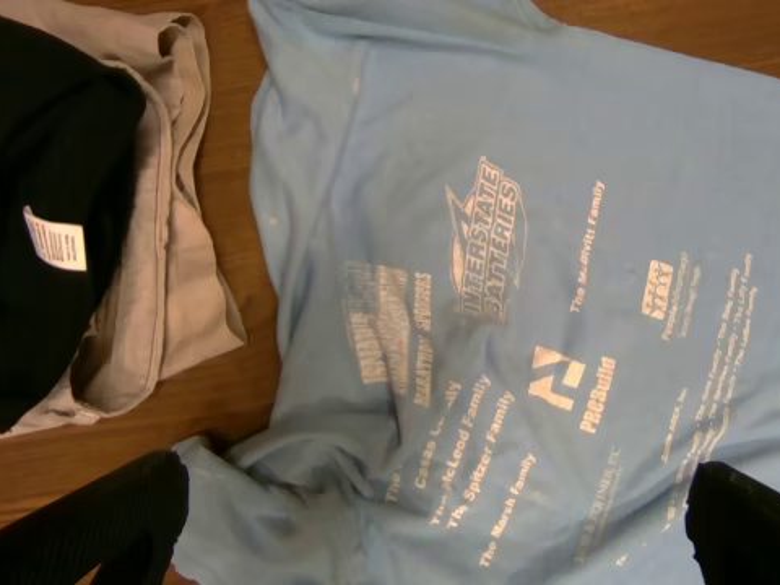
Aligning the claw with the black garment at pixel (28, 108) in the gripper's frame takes 21.8 centimetres to the left and 3.9 centimetres up.
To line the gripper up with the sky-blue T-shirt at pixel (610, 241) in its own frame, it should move 12.4 centimetres to the right and 6.5 centimetres down.
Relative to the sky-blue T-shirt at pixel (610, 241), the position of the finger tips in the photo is lower.
